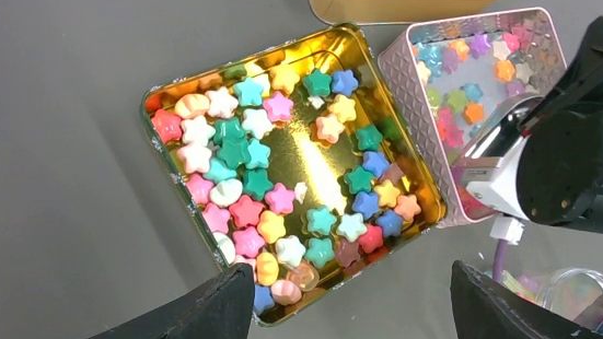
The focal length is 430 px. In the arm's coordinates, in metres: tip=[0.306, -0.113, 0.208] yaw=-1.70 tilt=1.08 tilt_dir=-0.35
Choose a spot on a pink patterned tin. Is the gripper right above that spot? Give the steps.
Pink patterned tin: at (414, 98)
Going straight down, the gripper lands at: (266, 282)
Error right in the picture ~ 0.115 m
Error up in the picture ~ 0.151 m
Picture right, in the arm's axes = (cos(yaw), sin(yaw)) = (cos(-1.70), sin(-1.70)) = (-0.129, -0.992)
Picture up, in the arm's axes = (-sin(yaw), cos(yaw)) = (0.992, -0.129)
Move = error right * picture right + error up * picture up = 0.115 * (-0.129, -0.992) + 0.151 * (0.992, -0.129) = (0.135, -0.134) m
New position = tip + move = (0.306, -0.113) + (0.135, -0.134) = (0.441, -0.247) m
Distance to move = sqrt(0.135**2 + (-0.134)**2) = 0.190 m
Lined up (within 0.02 m)? 0.190 >= 0.02, so no
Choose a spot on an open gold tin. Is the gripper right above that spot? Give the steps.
Open gold tin: at (308, 162)
Going straight down, the gripper lands at: (266, 282)
Error right in the picture ~ 0.033 m
Error up in the picture ~ 0.096 m
Picture right, in the arm's axes = (cos(yaw), sin(yaw)) = (cos(-1.70), sin(-1.70)) = (-0.129, -0.992)
Picture up, in the arm's axes = (-sin(yaw), cos(yaw)) = (0.992, -0.129)
Move = error right * picture right + error up * picture up = 0.033 * (-0.129, -0.992) + 0.096 * (0.992, -0.129) = (0.091, -0.045) m
New position = tip + move = (0.306, -0.113) + (0.091, -0.045) = (0.397, -0.158) m
Distance to move = sqrt(0.091**2 + (-0.045)**2) = 0.102 m
Lined up (within 0.02 m)? 0.102 >= 0.02, so no
